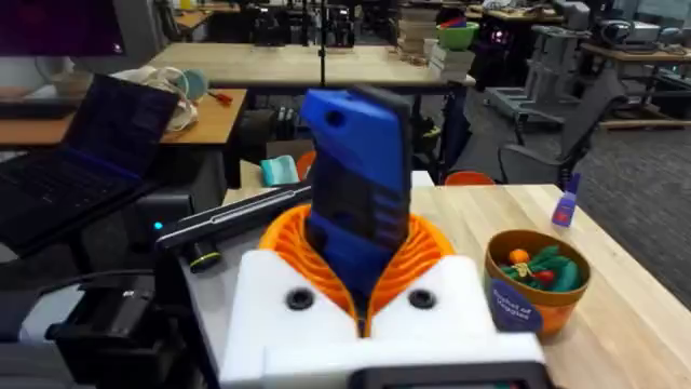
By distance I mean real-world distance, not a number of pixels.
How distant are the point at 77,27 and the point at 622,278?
1.925 metres

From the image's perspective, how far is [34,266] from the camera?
5.687 feet

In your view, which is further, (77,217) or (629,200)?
(629,200)

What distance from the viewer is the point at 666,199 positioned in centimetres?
235.5

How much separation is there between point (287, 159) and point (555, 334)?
78.8 cm

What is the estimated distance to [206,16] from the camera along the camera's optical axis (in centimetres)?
347.8

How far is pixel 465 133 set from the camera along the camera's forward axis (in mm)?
2031

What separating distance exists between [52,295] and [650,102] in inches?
180.61

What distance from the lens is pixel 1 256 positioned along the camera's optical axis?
5.544 ft

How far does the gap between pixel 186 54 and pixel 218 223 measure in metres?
2.422

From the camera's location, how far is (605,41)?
286.6 centimetres

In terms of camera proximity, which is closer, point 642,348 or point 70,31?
point 642,348

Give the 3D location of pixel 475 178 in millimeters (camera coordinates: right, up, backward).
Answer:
(397, 32, -1251)

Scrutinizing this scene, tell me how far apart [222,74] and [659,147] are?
10.722ft

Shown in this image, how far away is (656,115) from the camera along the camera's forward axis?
3.465 meters

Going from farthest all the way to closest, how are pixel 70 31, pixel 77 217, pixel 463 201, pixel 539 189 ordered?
1. pixel 70 31
2. pixel 539 189
3. pixel 463 201
4. pixel 77 217

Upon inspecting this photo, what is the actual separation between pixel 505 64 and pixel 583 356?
3751mm

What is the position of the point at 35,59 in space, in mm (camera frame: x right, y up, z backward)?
(-1333, 546, -1667)

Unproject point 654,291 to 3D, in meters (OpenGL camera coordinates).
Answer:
(0.523, -0.176, -0.677)

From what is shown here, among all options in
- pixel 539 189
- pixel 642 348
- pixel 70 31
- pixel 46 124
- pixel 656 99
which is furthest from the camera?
pixel 656 99

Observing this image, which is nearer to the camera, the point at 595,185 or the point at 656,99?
the point at 595,185

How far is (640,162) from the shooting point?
2.814 meters

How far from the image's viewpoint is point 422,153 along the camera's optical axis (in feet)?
7.782
